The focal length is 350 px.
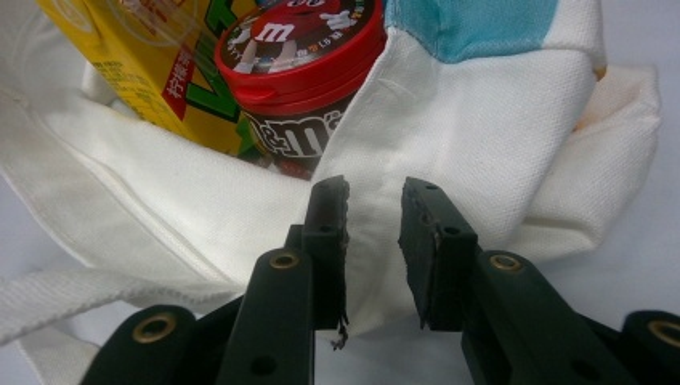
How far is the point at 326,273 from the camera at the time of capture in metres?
0.075

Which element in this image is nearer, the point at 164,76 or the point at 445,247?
the point at 445,247

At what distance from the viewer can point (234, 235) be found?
12.7 centimetres

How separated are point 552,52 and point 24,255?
0.905ft

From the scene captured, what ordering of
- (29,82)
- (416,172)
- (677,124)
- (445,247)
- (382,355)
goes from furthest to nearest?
(29,82)
(677,124)
(382,355)
(416,172)
(445,247)

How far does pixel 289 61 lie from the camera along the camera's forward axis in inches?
4.31

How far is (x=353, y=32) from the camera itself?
0.363ft

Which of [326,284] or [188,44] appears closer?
[326,284]

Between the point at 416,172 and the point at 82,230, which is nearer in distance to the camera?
the point at 416,172

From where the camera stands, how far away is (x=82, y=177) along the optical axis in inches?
6.92

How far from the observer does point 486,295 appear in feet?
0.210

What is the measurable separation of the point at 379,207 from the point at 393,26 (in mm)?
52

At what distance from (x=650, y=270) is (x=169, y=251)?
0.183 metres

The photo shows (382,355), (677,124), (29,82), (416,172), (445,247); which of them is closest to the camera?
(445,247)

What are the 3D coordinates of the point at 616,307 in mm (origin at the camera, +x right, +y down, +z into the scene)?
(93, 39, 116)

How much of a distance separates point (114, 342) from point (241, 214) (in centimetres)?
7.4

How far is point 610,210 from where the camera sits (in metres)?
0.103

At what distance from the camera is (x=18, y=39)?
0.182m

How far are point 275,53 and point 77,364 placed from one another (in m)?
0.143

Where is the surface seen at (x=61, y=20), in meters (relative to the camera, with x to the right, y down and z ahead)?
(-0.104, -0.064, 0.129)

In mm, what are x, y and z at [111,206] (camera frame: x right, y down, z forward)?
(-111, 7, 168)

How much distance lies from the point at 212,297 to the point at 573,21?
0.448 ft

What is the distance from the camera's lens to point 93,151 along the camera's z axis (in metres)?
0.181
